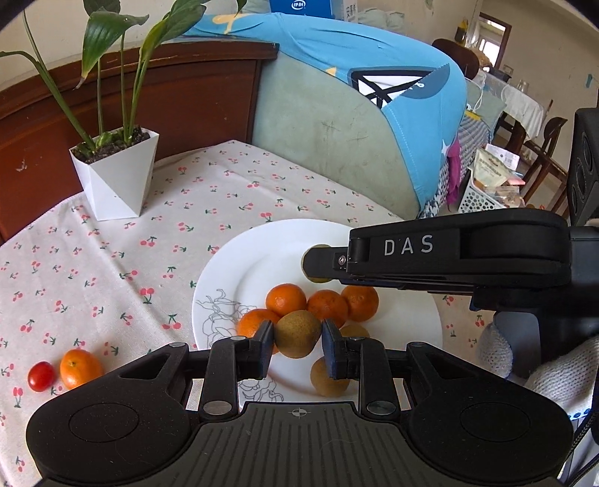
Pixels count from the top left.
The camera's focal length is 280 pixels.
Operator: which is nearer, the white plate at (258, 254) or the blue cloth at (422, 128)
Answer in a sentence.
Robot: Looking at the white plate at (258, 254) and the blue cloth at (422, 128), what sits nearer the lens is the white plate.
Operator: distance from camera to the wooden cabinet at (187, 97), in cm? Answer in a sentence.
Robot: From where the picture was taken, the wooden cabinet at (187, 97) is about 31.9 cm away.
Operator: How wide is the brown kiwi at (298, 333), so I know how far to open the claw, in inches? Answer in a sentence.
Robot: Measured across, the brown kiwi at (298, 333) comes to 0.9 in.
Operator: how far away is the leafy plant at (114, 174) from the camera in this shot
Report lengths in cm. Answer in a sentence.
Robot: The z-distance from the camera to the leafy plant at (114, 174) is 21.8 cm.
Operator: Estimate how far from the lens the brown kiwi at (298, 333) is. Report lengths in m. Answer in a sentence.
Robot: Measured from the camera, the brown kiwi at (298, 333) is 0.144 m away.
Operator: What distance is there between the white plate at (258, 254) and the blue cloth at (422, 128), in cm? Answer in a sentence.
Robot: The distance of the white plate at (258, 254) from the blue cloth at (422, 128) is about 25.8 cm.
